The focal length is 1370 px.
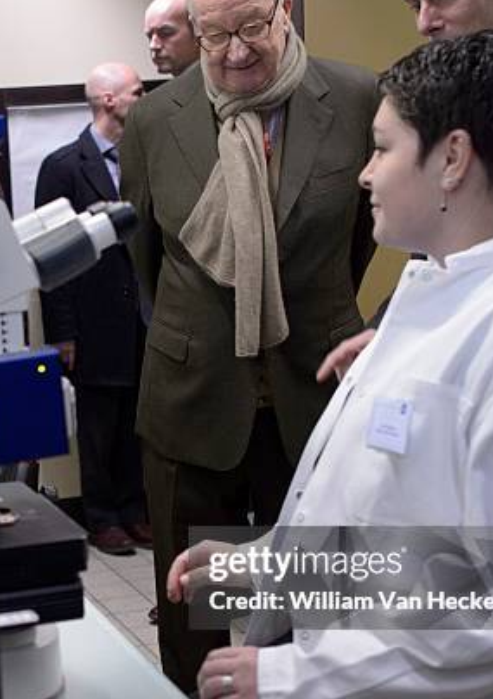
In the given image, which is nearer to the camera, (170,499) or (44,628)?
(44,628)

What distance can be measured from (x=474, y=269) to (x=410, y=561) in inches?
13.8

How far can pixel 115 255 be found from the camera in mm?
4849

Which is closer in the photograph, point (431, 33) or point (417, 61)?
point (417, 61)

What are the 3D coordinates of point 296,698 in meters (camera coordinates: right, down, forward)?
(0.05, 0.37, 1.46)

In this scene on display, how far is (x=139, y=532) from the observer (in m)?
5.01

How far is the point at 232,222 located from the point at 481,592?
1.27 metres

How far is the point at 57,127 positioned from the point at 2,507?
4111mm

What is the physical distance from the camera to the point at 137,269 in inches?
118

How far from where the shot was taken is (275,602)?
1761mm

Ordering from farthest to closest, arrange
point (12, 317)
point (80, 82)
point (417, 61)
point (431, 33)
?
point (80, 82) > point (431, 33) > point (417, 61) > point (12, 317)

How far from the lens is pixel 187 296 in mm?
2746

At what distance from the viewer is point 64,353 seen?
474 cm

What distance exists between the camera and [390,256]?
16.5ft

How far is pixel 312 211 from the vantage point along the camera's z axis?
272 centimetres

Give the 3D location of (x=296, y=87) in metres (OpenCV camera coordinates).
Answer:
(0.10, -0.52, 2.74)

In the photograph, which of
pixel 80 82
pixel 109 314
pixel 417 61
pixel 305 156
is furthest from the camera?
pixel 80 82

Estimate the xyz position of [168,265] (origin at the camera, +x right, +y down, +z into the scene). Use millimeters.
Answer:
(-159, -171, 2813)

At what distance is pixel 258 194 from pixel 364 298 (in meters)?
2.48

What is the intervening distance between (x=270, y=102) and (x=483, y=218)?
115 cm

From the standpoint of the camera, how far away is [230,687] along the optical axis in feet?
4.85

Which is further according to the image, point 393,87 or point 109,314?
point 109,314

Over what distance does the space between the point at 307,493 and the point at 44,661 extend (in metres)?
0.41
